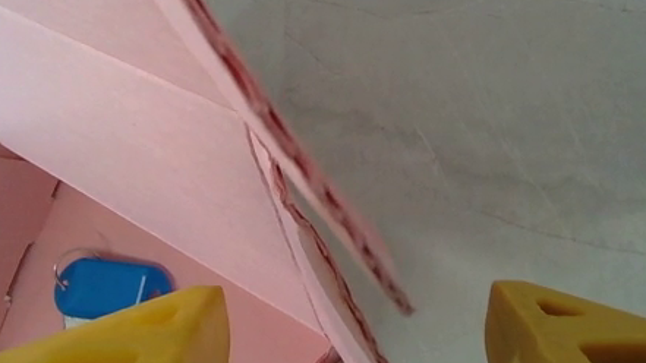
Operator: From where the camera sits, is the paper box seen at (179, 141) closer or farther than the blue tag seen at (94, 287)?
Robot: closer
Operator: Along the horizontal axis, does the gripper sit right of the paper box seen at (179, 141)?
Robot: yep
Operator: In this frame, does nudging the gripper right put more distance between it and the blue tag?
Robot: yep
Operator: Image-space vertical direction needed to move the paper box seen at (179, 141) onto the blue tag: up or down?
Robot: down
